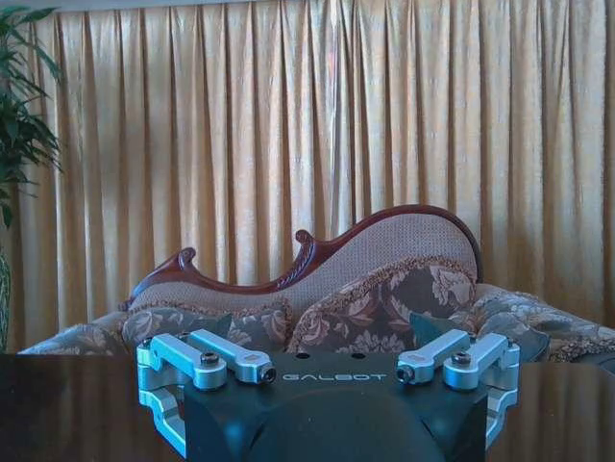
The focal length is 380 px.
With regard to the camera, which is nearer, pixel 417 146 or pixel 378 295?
pixel 378 295

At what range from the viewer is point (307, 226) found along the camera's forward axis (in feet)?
7.354

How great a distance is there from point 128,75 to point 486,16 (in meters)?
2.197

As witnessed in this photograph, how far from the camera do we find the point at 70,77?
92.67 inches

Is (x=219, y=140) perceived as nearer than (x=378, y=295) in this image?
No

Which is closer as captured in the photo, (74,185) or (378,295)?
(378,295)

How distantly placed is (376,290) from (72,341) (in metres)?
1.154

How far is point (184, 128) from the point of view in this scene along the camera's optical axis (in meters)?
2.324

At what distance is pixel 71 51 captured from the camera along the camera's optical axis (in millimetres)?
2347

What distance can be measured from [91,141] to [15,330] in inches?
51.47

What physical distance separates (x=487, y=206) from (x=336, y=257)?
43.09 inches

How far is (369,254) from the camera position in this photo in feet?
5.488

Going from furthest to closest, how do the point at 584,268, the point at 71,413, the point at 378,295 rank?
the point at 584,268
the point at 378,295
the point at 71,413

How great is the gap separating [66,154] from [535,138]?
112.94 inches

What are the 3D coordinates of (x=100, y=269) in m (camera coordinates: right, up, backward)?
(-1.300, -0.225, -2.389)

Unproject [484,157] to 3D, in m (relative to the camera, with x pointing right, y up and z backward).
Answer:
(1.073, 0.452, -2.217)

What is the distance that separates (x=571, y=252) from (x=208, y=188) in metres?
2.210

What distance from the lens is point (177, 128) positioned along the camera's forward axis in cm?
232.9

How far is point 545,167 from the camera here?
7.182 ft

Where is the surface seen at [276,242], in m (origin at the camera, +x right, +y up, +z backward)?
(-0.167, -0.051, -2.305)

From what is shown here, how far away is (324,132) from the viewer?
2252 millimetres

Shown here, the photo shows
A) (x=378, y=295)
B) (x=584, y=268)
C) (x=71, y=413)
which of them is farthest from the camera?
(x=584, y=268)

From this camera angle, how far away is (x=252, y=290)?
5.792ft
